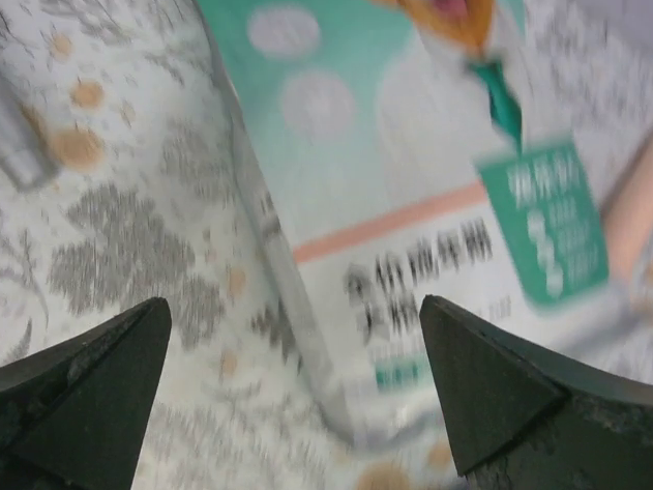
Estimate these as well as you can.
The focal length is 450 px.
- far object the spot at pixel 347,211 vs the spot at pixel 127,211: spot at pixel 127,211
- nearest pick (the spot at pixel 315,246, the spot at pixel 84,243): spot at pixel 315,246
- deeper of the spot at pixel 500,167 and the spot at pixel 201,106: spot at pixel 201,106
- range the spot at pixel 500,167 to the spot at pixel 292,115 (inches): 4.9
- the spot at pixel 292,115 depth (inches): 9.5
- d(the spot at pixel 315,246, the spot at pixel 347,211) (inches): 1.0
